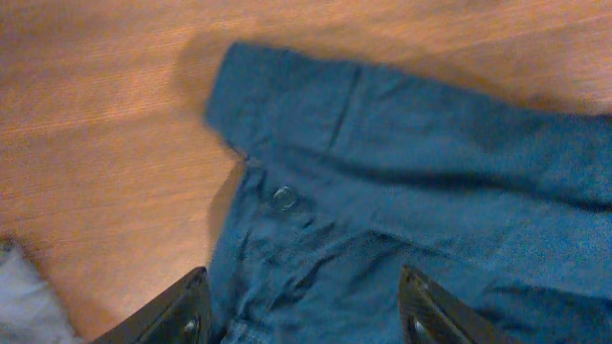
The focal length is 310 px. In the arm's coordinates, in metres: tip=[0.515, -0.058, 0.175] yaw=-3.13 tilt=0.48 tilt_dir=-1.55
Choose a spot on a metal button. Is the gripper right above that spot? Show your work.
Metal button: pixel (285, 196)
Going straight down, the gripper lands at: (306, 217)
Gap right in the picture ≈ -0.018 m
Gap up in the picture ≈ 0.018 m
Picture right, in the arm's axes = (cos(yaw), sin(yaw)) = (cos(-3.13), sin(-3.13)) = (-1.000, -0.012)
Picture up, in the arm's axes = (-sin(yaw), cos(yaw)) = (0.012, -1.000)
Move = gap right · picture right + gap up · picture up = -0.018 · (-1.000, -0.012) + 0.018 · (0.012, -1.000) = (0.018, -0.018) m
Target = tip + move = (0.515, -0.058) + (0.018, -0.018) = (0.533, -0.076) m
Distance to move = √(0.018² + (-0.018)²) = 0.025 m
Lined up (within 0.02 m)? 0.025 ≥ 0.02, so no
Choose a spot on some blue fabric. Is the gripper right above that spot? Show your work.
Blue fabric: pixel (447, 182)
Going straight down, the gripper lands at: (306, 217)
Gap right in the picture ≈ 0.108 m
Gap up in the picture ≈ 0.031 m
Picture right, in the arm's axes = (cos(yaw), sin(yaw)) = (cos(-3.13), sin(-3.13)) = (-1.000, -0.012)
Picture up, in the arm's axes = (-sin(yaw), cos(yaw)) = (0.012, -1.000)
Move = gap right · picture right + gap up · picture up = 0.108 · (-1.000, -0.012) + 0.031 · (0.012, -1.000) = (-0.108, -0.032) m
Target = tip + move = (0.515, -0.058) + (-0.108, -0.032) = (0.407, -0.090) m
Distance to move = √((-0.108)² + (-0.032)²) = 0.113 m
Lined up (within 0.02 m)? 0.113 ≥ 0.02, so no
